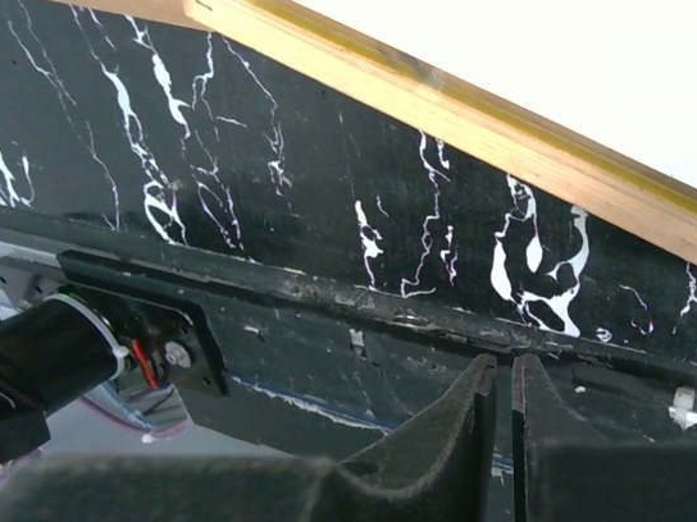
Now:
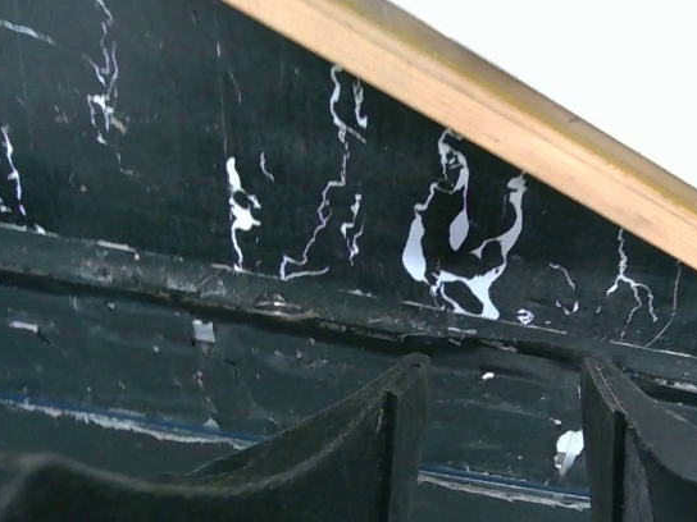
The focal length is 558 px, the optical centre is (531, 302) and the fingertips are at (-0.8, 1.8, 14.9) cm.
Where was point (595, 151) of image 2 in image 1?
[629, 178]
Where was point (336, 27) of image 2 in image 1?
[401, 94]
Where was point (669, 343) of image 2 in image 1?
out of view
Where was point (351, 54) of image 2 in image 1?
[415, 114]
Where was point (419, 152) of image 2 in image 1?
[492, 187]
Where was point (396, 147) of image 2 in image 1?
[473, 183]
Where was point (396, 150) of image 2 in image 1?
[474, 186]
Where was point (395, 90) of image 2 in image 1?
[450, 139]
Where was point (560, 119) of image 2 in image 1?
[591, 151]
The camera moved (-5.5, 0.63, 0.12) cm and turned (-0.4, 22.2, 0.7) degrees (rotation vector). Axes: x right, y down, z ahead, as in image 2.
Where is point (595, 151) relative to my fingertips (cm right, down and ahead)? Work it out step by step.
In image 1: (629, 178)
Lens distortion: small
Corrected for the turn = (629, 178) rotated by (0.4, -22.2, -0.7) degrees = (408, 173)
Shift in x = 408 − 595 = -187 px
Pixels from centre = 408 − 531 = -123 px
Depth = (focal length × move right − pixels from centre × move ahead) ÷ shift = (558 × (-5.5) − (-123) × 0.12) ÷ (-187) = (-3069 − (-14.76)) ÷ (-187) = -3054.24 ÷ (-187) = 16.3 cm
Right of the camera = (x − centre x) × depth ÷ focal length = (595 − 531) × 16.3 ÷ 558 = 1.9 cm
Down from the camera = (y − centre y) × depth ÷ focal length = (151 − 302) × 16.3 ÷ 558 = -4.4 cm
From the fingertips = (right, down, depth) − fingertips = (1.9, -4.4, 16.3) − (-0.8, 1.8, 14.9) = (2.7, -6.2, 1.4) cm
Between the fingers? no
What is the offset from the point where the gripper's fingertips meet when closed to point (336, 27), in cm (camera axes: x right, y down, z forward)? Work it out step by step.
In image 1: (401, 94)
Lens distortion: small
Corrected for the turn = (401, 94) rotated by (0.4, -22.2, -0.7) degrees = (131, 52)
Shift in x = 131 − 336 = -205 px
Pixels from centre = 131 − 531 = -400 px
Depth = (focal length × move right − pixels from centre × move ahead) ÷ shift = (558 × (-5.5) − (-400) × 0.12) ÷ (-205) = (-3069 − (-48)) ÷ (-205) = -3021 ÷ (-205) = 14.7 cm
Right of the camera = (x − centre x) × depth ÷ focal length = (336 − 531) × 14.7 ÷ 558 = -5.1 cm
Down from the camera = (y − centre y) × depth ÷ focal length = (27 − 302) × 14.7 ÷ 558 = -7.2 cm
From the fingertips = (right, down, depth) − fingertips = (-5.1, -7.2, 14.7) − (-0.8, 1.8, 14.9) = (-4.3, -9.0, -0.2) cm
Between the fingers? no
